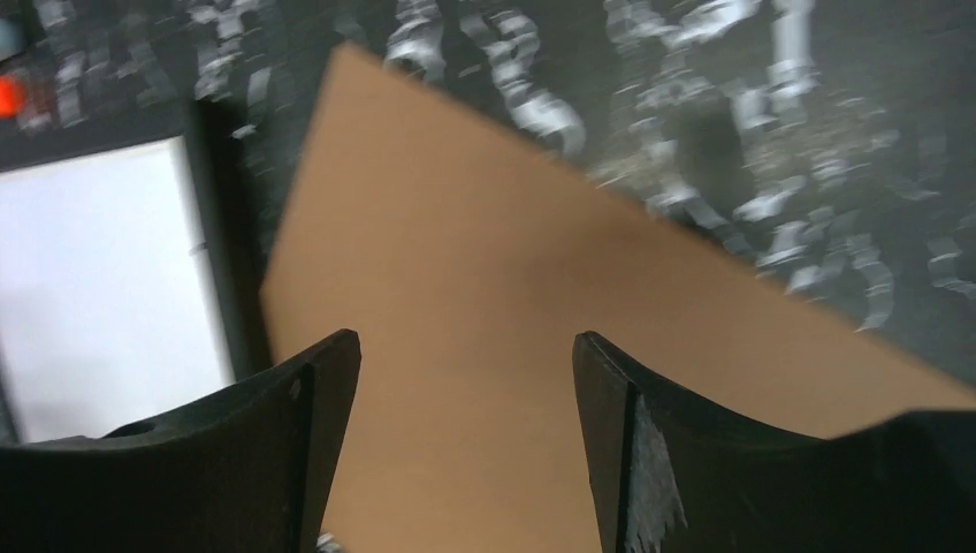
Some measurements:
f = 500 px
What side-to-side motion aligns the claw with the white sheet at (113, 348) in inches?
11.0 to the left
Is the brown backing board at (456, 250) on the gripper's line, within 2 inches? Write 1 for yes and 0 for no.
0
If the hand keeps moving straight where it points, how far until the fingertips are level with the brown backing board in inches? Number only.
3.9
